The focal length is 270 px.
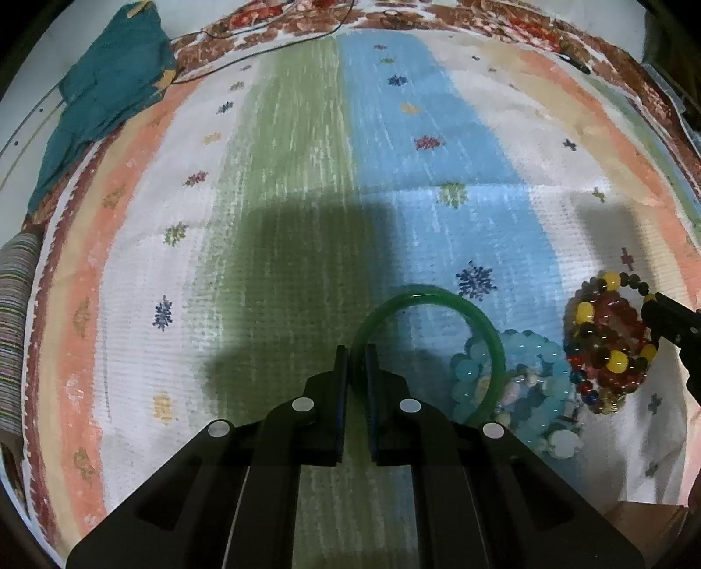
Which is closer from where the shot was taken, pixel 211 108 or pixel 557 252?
pixel 557 252

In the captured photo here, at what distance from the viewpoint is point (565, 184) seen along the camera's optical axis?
15.1 centimetres

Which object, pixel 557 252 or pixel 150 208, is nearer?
pixel 557 252

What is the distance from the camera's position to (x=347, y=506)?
0.096 m

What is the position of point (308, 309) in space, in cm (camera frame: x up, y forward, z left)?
(-1.1, 13.6, 2.4)

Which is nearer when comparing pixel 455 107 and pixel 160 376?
pixel 160 376

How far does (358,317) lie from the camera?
0.133 m

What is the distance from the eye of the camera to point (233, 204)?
166 mm

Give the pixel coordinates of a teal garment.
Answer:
(104, 96)

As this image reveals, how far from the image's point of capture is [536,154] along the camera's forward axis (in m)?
0.164

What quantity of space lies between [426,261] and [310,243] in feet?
0.215

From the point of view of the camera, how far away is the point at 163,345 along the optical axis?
0.131 m

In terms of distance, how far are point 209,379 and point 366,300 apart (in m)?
0.095

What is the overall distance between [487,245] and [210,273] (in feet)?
0.543

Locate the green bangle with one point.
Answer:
(438, 301)

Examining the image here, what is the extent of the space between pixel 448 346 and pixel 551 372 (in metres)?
0.064

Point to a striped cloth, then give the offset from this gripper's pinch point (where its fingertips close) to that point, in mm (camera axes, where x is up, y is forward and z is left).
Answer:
(306, 153), offset (136, 50, 36)

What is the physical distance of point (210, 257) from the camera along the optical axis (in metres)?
0.151

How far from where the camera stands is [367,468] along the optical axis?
0.343ft

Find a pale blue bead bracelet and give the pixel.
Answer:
(539,363)

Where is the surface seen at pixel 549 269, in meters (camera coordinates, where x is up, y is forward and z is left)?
(0.012, 0.132, -0.117)
